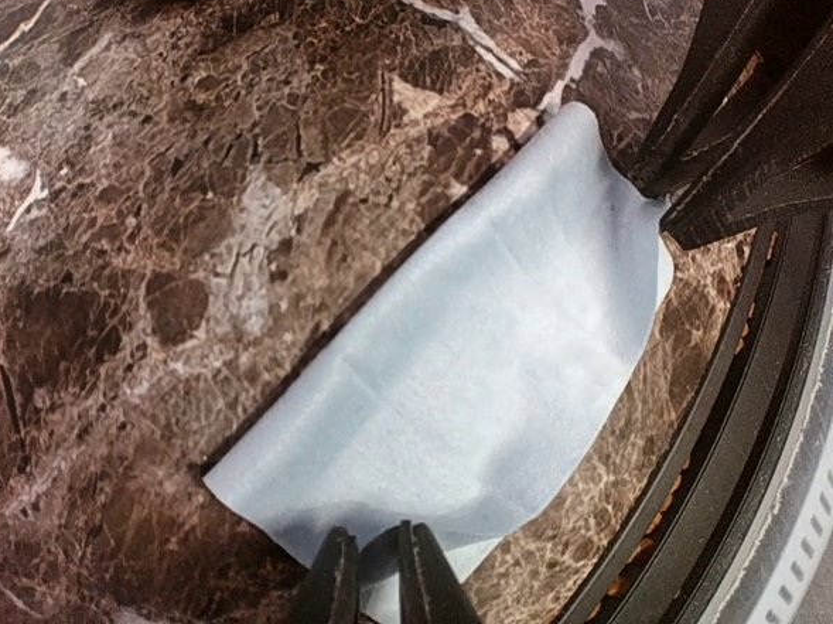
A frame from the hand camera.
Q1. Give the fingertip-relative position of the light blue cloth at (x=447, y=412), gripper frame. (Unit: millimeters)
A1. Travel 16 millimeters right, 16 millimeters up and 25 millimeters forward.

